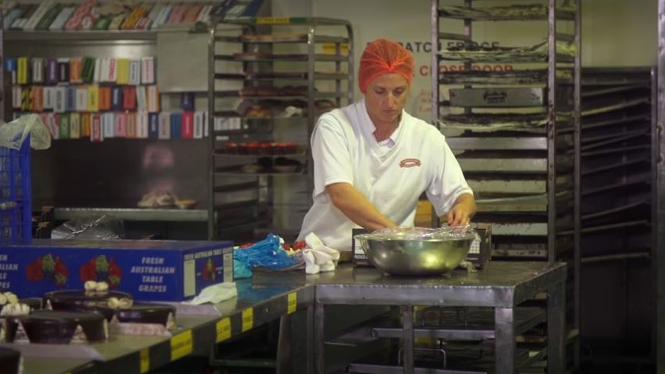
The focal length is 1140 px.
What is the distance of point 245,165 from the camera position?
293 inches

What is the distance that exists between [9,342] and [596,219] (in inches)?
212

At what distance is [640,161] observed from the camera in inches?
291

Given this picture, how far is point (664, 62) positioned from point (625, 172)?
1.37 meters

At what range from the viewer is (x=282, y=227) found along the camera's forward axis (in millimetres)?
8039

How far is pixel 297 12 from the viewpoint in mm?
8088

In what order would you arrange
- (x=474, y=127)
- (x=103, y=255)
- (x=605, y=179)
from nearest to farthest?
1. (x=103, y=255)
2. (x=474, y=127)
3. (x=605, y=179)

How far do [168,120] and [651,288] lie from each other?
3466 mm

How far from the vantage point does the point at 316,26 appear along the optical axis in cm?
779

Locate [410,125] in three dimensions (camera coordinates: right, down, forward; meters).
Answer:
(0.32, -0.25, 4.70)

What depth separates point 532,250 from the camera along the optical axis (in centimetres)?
653

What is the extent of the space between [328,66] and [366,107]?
10.7 ft

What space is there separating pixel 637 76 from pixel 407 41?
5.06ft

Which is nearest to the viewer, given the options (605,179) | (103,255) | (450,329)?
(103,255)

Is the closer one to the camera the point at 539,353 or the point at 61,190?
the point at 539,353

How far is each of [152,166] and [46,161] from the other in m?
0.86

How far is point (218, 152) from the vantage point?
24.1ft

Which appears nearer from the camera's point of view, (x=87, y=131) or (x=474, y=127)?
(x=474, y=127)

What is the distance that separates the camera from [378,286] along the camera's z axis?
12.1 ft

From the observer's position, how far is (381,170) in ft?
15.3

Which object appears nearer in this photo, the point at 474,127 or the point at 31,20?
the point at 474,127

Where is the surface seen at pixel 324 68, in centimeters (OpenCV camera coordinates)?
(-6, -83, 792)

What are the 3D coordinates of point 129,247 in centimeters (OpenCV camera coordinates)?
(-58, 17, 327)
